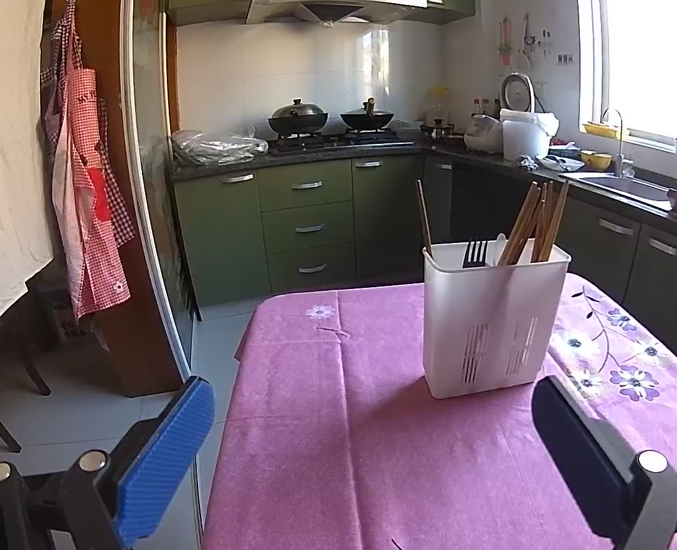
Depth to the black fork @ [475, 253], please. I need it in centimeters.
37.8 cm or so.
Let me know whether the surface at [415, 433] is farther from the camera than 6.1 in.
Yep.
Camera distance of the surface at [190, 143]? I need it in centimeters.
Maybe 165.5 cm.
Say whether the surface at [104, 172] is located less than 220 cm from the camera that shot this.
Yep.
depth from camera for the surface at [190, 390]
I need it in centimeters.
It's roughly 10.2 cm from the lens.
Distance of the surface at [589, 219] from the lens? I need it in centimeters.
The depth is 98.3 cm.
